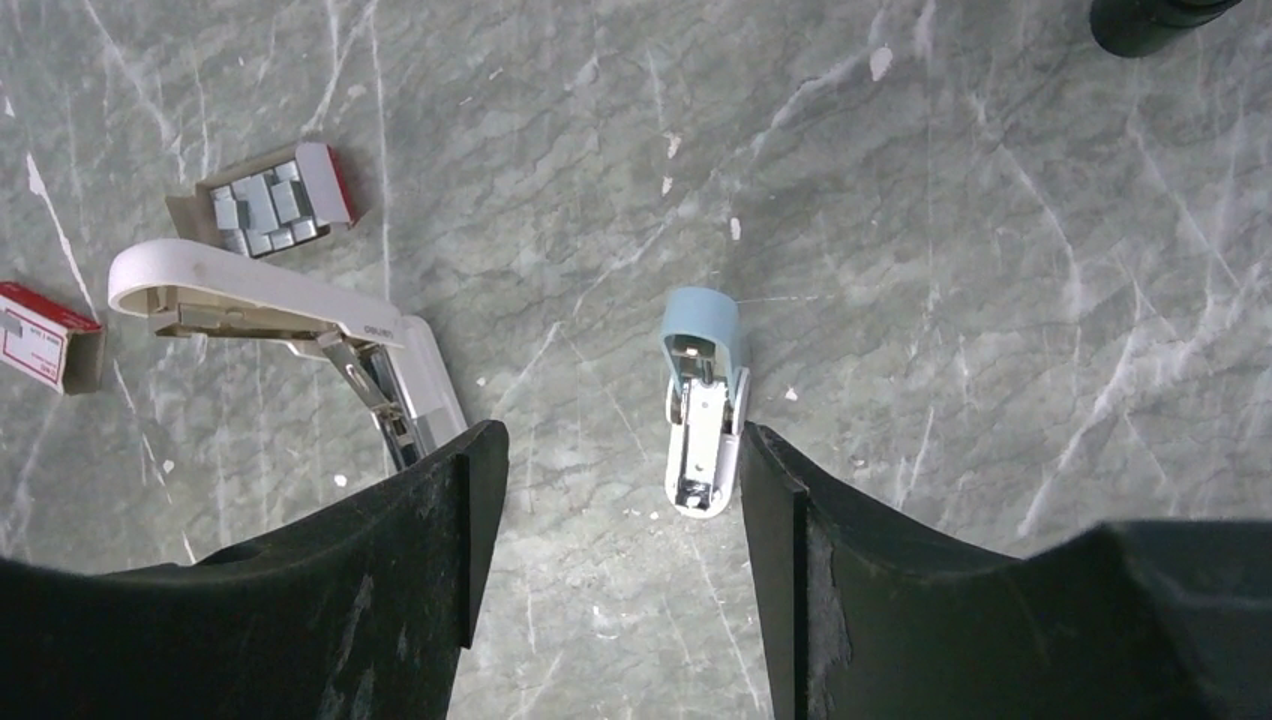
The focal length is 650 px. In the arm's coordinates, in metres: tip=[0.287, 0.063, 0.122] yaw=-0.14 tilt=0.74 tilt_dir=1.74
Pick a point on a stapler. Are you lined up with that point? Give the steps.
Stapler: pixel (204, 291)
Spot straight below the gripper: (692, 376)
Gap right in the image ≈ -0.136 m
Gap up in the image ≈ 0.030 m
Image right, in the arm's axes = (cos(yaw), sin(yaw)) = (cos(-0.14), sin(-0.14)) = (0.990, -0.140)
Image up, in the arm's axes = (-sin(yaw), cos(yaw)) = (0.140, 0.990)
Move = gap right · image right + gap up · image up = -0.136 · (0.990, -0.140) + 0.030 · (0.140, 0.990) = (-0.130, 0.049) m
New position = tip + move = (0.287, 0.063) + (-0.130, 0.049) = (0.157, 0.112) m
Distance to move = √((-0.130)² + 0.049²) = 0.139 m
Lined up (within 0.02 m)? 0.139 ≥ 0.02, so no
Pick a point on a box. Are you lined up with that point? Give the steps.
Box: pixel (54, 341)
Spot straight below the gripper: (692, 376)
Gap right in the image ≈ -0.340 m
Gap up in the image ≈ -0.004 m
Image right, in the arm's axes = (cos(yaw), sin(yaw)) = (cos(-0.14), sin(-0.14)) = (0.990, -0.140)
Image up, in the arm's axes = (-sin(yaw), cos(yaw)) = (0.140, 0.990)
Move = gap right · image right + gap up · image up = -0.340 · (0.990, -0.140) + (-0.004) · (0.140, 0.990) = (-0.337, 0.044) m
New position = tip + move = (0.287, 0.063) + (-0.337, 0.044) = (-0.050, 0.107) m
Distance to move = √((-0.337)² + 0.044²) = 0.340 m
Lined up (within 0.02 m)? 0.340 ≥ 0.02, so no
